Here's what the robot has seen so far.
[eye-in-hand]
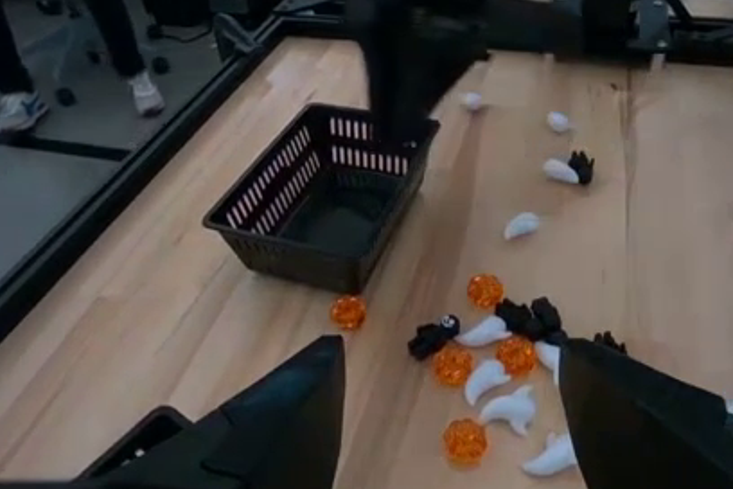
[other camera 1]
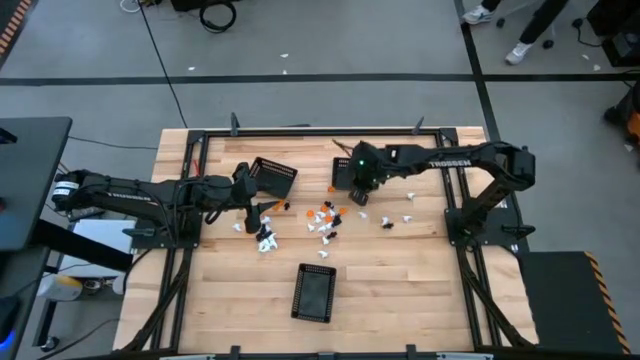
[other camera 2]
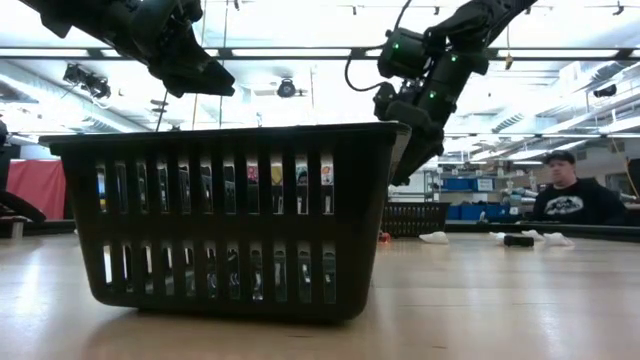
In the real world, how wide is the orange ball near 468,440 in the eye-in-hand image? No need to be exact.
Around 24 millimetres.
